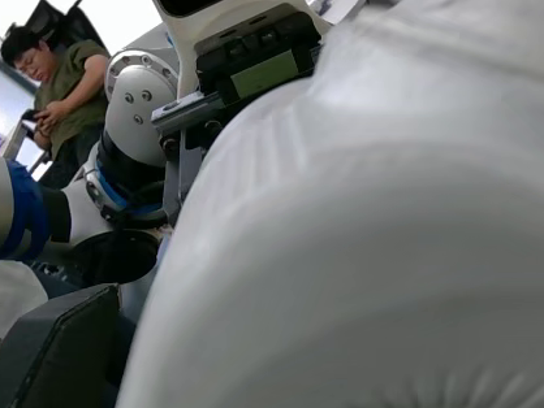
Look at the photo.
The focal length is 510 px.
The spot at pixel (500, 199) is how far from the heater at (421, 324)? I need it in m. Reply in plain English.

roughly 0.013m

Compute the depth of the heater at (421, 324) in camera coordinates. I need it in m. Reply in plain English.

That's 0.047m.

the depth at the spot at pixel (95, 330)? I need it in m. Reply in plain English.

0.088m from the camera.

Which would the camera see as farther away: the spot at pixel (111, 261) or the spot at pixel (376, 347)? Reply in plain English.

It's the spot at pixel (111, 261).

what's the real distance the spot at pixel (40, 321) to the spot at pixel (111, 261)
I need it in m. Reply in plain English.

Close to 0.281m.

